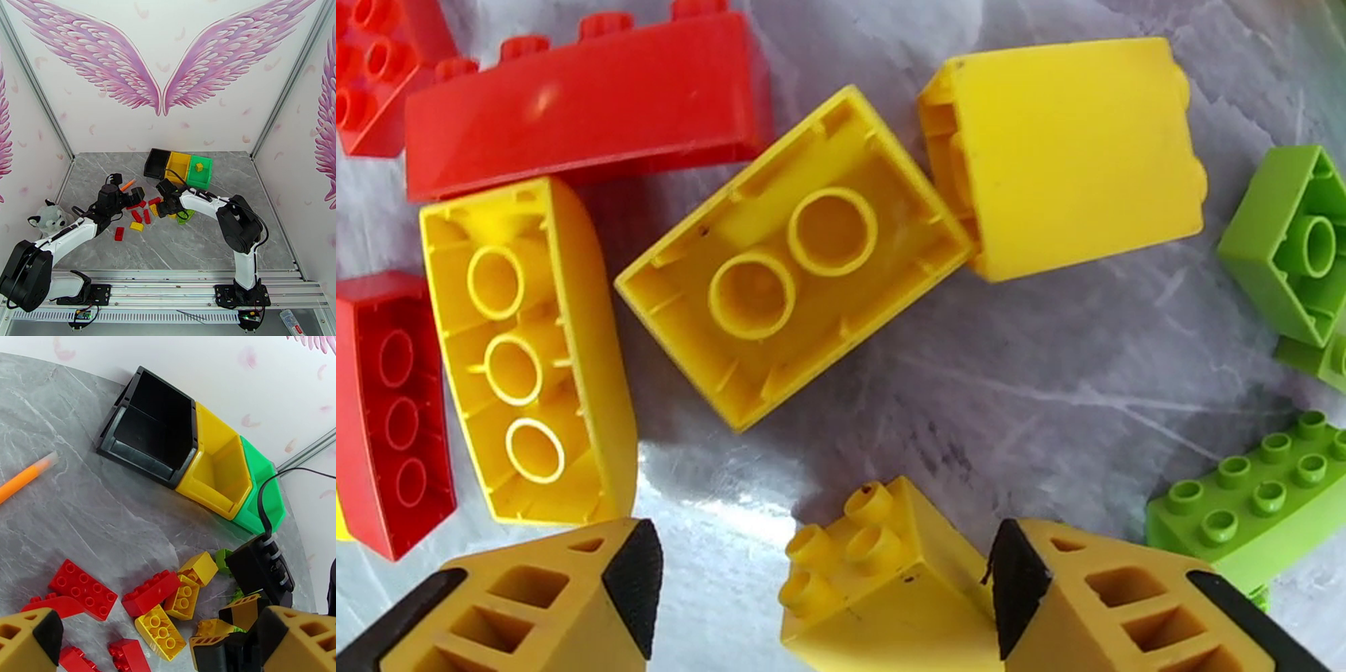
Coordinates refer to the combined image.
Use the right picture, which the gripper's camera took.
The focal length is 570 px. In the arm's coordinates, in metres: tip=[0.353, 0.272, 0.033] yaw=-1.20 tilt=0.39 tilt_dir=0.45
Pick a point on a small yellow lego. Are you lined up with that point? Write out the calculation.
Small yellow lego: at (878, 580)
Where the gripper would land: (835, 530)
Gap right in the image ≈ 0.008 m
Gap up in the image ≈ -0.002 m
Image right, in the arm's axes = (cos(yaw), sin(yaw)) = (cos(-1.20), sin(-1.20)) = (0.362, -0.932)
Image up, in the arm's axes = (-sin(yaw), cos(yaw)) = (0.932, 0.362)
Move = gap right · image right + gap up · image up = 0.008 · (0.362, -0.932) + (-0.002) · (0.932, 0.362) = (0.001, -0.008) m
Goal = tip + move = (0.353, 0.272) + (0.001, -0.008) = (0.354, 0.264) m
Length of the move = √(0.001² + (-0.008)²) = 0.008 m
Lined up (within 0.02 m)? 0.008 < 0.02, so yes
